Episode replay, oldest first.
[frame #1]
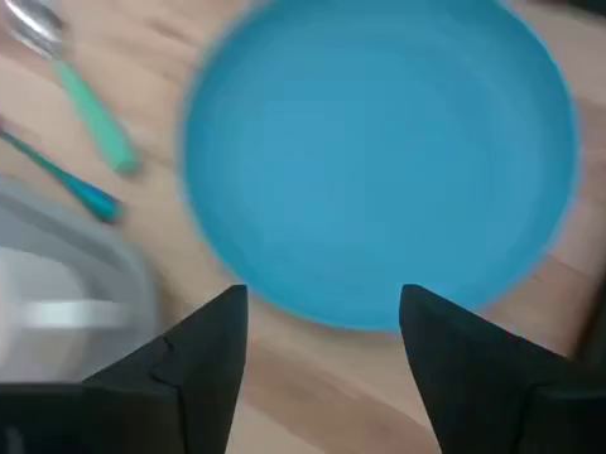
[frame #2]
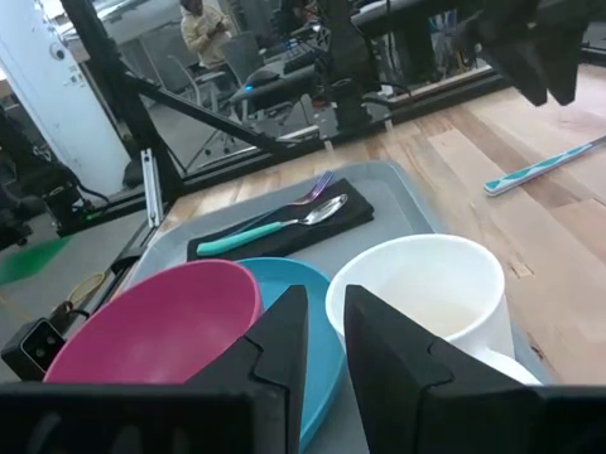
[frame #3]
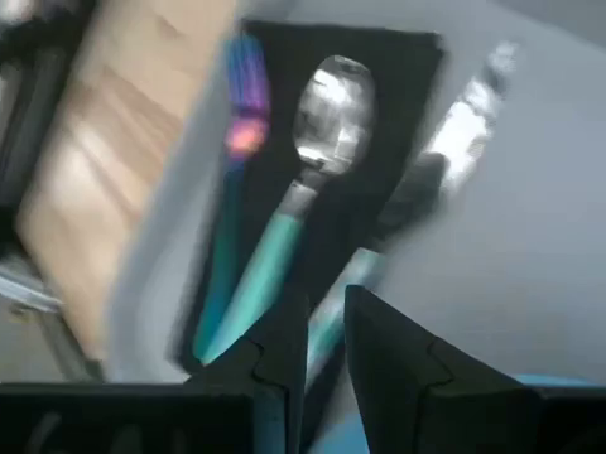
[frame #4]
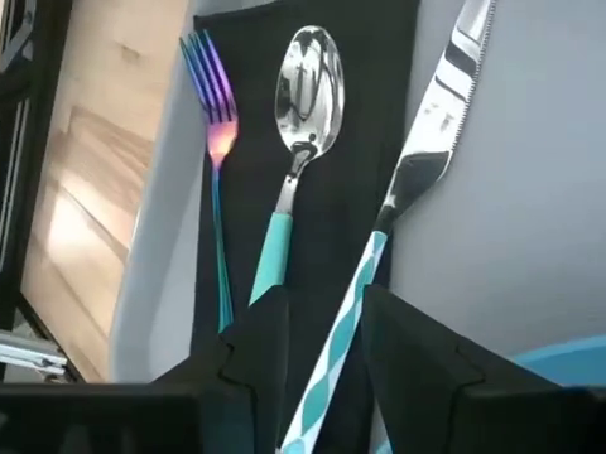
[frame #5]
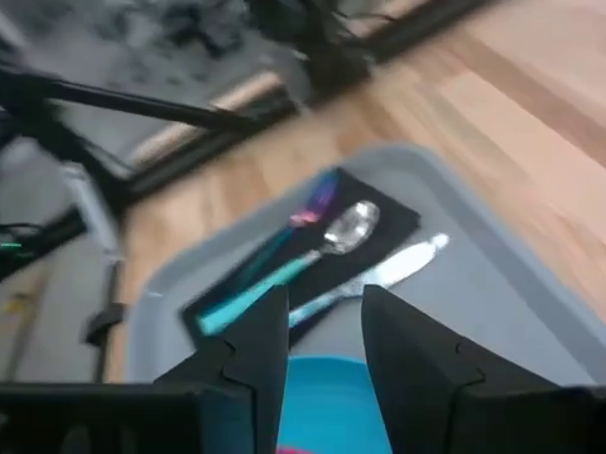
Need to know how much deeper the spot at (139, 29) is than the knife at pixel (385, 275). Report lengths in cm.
Roughly 304.0 centimeters.
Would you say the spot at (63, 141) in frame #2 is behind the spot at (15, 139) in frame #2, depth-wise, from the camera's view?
Yes.
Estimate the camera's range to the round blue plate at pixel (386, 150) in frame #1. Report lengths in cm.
Roughly 30.9 centimeters.
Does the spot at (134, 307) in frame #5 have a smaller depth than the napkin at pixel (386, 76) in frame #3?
No.
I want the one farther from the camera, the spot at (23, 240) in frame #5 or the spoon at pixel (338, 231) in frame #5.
The spot at (23, 240) in frame #5.
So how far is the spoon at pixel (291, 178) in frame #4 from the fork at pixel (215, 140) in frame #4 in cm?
Roughly 5.6 centimeters.
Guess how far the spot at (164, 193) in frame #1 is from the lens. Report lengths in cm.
Roughly 30.9 centimeters.
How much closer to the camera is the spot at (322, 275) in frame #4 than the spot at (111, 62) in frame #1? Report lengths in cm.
13.7 centimeters.
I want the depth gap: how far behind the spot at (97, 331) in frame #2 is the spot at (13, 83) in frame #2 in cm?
Roughly 291.4 centimeters.
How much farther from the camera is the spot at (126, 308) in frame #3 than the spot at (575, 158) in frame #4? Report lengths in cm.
14.8 centimeters.
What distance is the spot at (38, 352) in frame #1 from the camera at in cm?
Roughly 21.6 centimeters.
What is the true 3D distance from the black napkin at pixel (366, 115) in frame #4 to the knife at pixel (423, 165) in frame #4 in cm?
Roughly 3.3 centimeters.
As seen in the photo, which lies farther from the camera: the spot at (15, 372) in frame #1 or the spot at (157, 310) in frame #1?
The spot at (157, 310) in frame #1.
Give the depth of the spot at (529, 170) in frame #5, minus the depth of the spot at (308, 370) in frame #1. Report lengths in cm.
8.5 centimeters.
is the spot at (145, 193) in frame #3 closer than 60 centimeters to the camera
Yes.
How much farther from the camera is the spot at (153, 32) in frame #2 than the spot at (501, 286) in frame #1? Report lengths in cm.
382.6 centimeters.
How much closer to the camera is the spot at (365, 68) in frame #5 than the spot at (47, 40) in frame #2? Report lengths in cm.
262.7 centimeters.
